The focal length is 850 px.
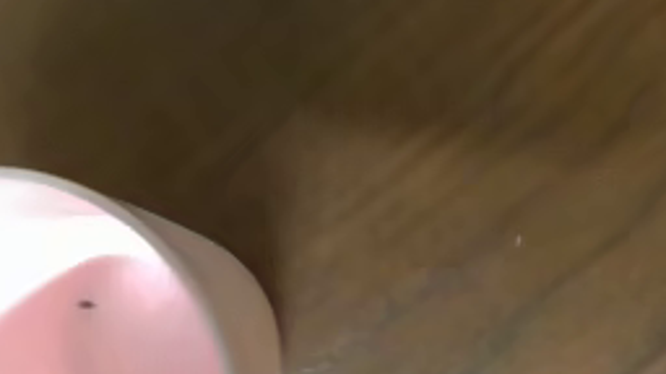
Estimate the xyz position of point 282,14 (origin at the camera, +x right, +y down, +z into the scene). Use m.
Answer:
(-0.012, -0.040, 0.200)

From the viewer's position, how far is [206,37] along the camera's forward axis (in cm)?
20.2

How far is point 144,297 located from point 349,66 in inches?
2.88

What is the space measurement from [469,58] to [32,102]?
0.11 meters

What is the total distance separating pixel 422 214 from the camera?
19.4 centimetres

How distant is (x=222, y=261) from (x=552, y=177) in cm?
7.6

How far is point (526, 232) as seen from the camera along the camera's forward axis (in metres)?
0.19

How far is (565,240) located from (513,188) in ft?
0.05

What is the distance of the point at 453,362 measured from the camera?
0.630ft

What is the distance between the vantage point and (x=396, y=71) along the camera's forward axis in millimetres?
196

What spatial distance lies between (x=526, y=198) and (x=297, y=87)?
0.191 ft

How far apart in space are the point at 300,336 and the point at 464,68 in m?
0.07

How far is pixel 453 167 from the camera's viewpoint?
0.636 feet

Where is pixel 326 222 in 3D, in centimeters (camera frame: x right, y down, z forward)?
(-0.2, 0.8, 19.7)

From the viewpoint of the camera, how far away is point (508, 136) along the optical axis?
0.633 ft

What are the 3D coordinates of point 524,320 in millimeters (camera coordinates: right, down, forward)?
(43, 30, 191)

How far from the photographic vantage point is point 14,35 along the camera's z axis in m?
0.21

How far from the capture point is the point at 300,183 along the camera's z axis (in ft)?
0.65
